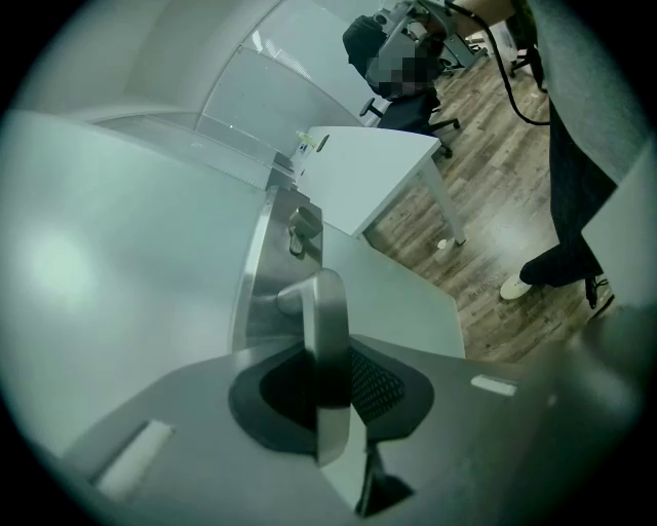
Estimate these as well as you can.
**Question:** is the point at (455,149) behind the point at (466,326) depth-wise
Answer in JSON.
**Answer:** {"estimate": true}

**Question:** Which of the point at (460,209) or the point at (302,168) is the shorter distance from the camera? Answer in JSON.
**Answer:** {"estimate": "point at (460,209)"}

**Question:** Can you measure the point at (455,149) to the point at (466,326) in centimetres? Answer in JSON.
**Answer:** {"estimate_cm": 118}

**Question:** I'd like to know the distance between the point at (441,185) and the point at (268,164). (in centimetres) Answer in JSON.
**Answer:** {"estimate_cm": 126}

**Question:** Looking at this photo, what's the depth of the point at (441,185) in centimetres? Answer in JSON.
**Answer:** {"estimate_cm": 41}

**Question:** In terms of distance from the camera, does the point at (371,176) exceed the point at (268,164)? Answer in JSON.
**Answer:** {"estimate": false}

